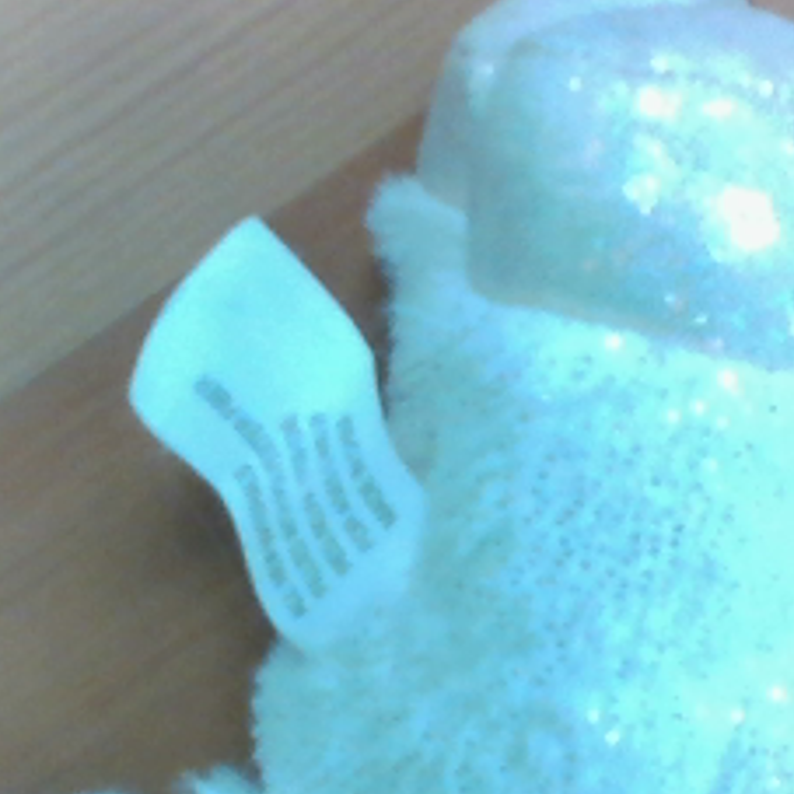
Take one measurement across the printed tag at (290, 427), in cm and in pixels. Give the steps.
Physical size ≈ 2.6 cm
Opposite edges: (206, 482), (376, 372)
Apparent size = √((376 − 206)² + (482 − 372)²) = 202 px
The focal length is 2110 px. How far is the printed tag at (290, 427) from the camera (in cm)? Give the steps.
Distance = focal length × physical size ÷ apparent size = 2110 × 2.6 ÷ 202 = 27.2 cm
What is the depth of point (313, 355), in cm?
27.0
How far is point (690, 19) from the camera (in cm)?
25.8
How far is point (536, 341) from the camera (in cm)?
25.6
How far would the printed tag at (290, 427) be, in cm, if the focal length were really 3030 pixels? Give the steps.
Distance = focal length × physical size ÷ apparent size = 3030 × 2.6 ÷ 202 = 39.0 cm
